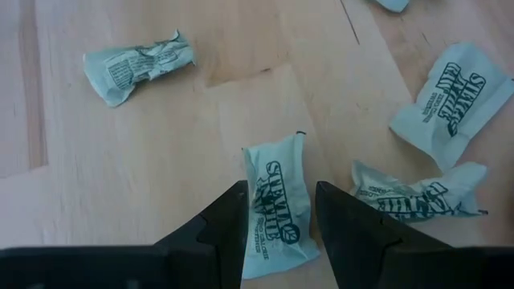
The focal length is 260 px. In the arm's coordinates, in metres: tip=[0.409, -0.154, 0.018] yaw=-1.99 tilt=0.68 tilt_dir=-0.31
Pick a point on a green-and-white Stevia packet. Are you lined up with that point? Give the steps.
Green-and-white Stevia packet: at (278, 204)
Going straight down, the gripper lands at: (283, 192)
Offset right in the image ≈ -0.003 m
Offset up in the image ≈ -0.006 m
Image right, in the arm's axes = (cos(yaw), sin(yaw)) = (cos(-1.99), sin(-1.99)) = (-0.407, -0.913)
Image up, in the arm's axes = (-sin(yaw), cos(yaw)) = (0.913, -0.407)
Move = offset right × image right + offset up × image up = -0.003 × (-0.407, -0.913) + (-0.006) × (0.913, -0.407) = (-0.004, 0.005) m
Goal = tip + move = (0.409, -0.154) + (-0.004, 0.005) = (0.405, -0.149) m
Distance to move = √((-0.004)² + 0.005²) = 0.006 m
Lined up (within 0.02 m)? 0.006 < 0.02, so yes
